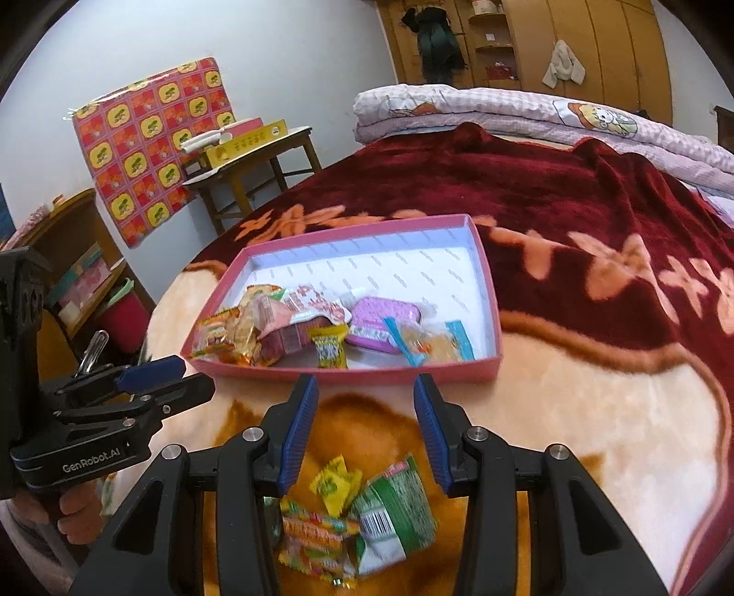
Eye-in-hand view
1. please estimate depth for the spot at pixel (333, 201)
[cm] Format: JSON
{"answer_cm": 45.9}
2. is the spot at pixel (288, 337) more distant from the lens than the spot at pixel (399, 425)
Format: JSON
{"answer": true}
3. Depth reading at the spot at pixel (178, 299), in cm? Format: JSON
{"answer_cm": 38.8}
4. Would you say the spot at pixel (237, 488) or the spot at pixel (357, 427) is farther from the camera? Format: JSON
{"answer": "spot at pixel (357, 427)"}
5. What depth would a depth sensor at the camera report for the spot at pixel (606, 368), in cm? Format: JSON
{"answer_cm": 15.3}
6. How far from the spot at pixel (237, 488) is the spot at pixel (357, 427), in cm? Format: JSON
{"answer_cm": 13.8}
